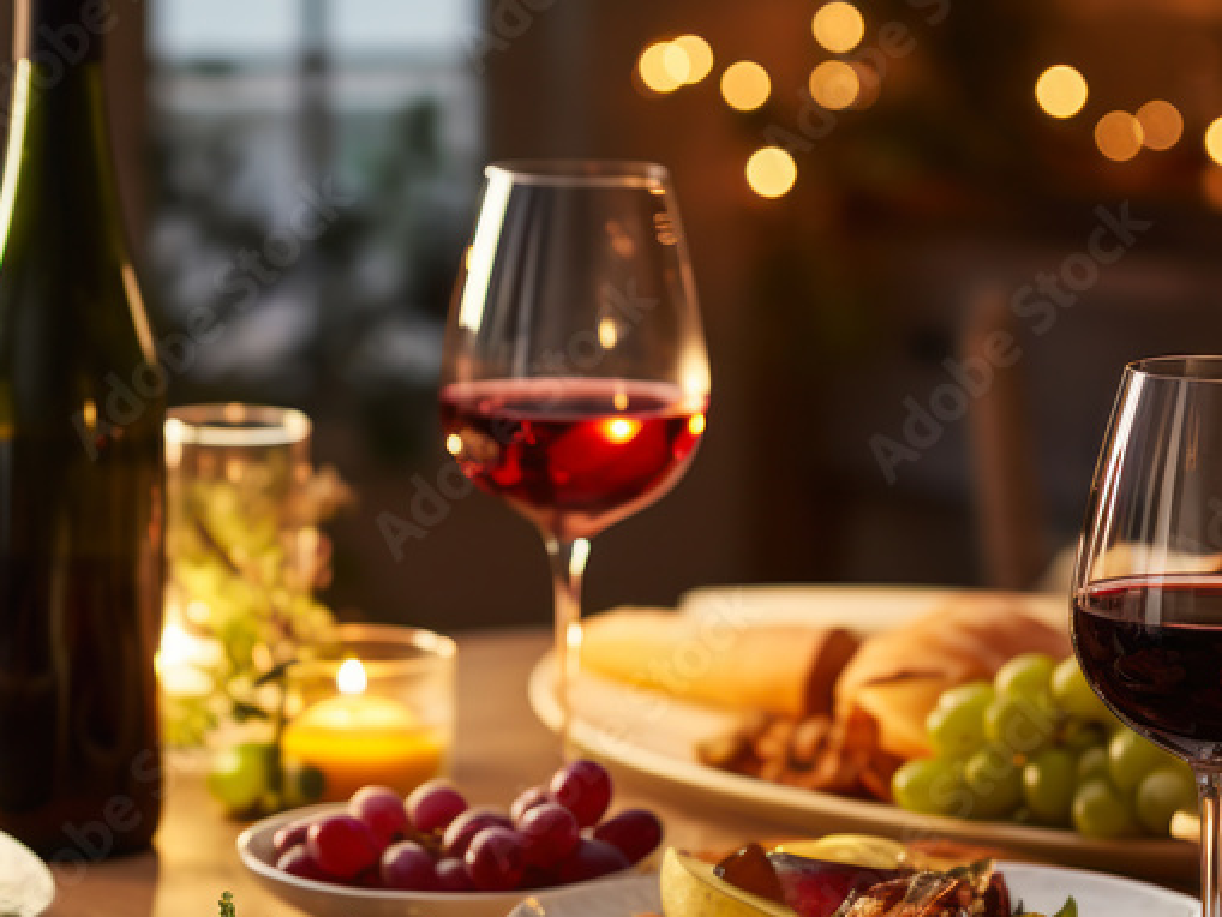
- Which has more distance from the camera: the wine glass seen at (x=1213, y=651) or the glass candle holder seen at (x=234, y=553)?
- The glass candle holder
- Camera distance of the point at (x=39, y=135) in m?
- 1.20 m
- Which one is more in the foreground, the point at (x=195, y=500) or the point at (x=519, y=865)?
- The point at (x=519, y=865)
- need distance the wine glass seen at (x=1213, y=651) to the glass candle holder seen at (x=234, y=553)
In m, please.
- 0.51 m
- Need depth of the point at (x=243, y=642) from the camera. In m, please.
- 1.30 m
- Estimate the true distance between the point at (x=243, y=642) and the point at (x=519, y=865). In m, please.
- 0.22 m
